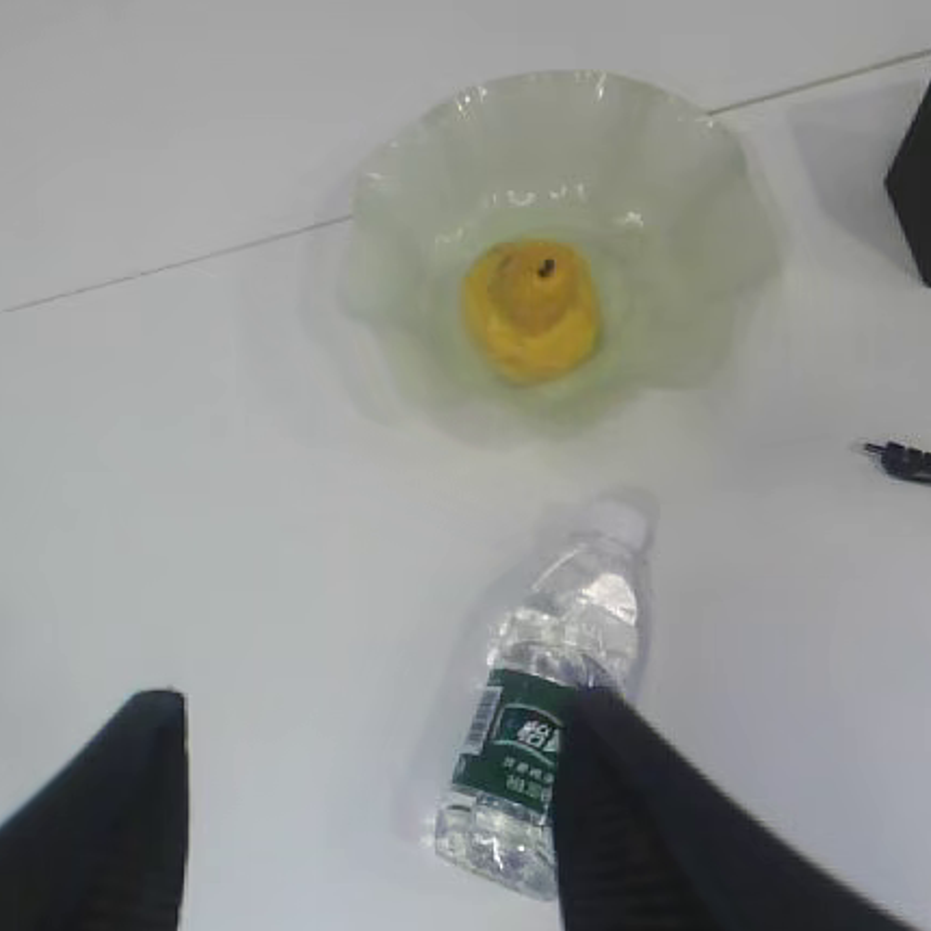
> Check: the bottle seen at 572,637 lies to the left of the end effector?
No
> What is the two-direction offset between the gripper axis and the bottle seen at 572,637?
9.4 centimetres to the right, then 16.0 centimetres down
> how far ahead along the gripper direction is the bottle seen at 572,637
31.5 centimetres
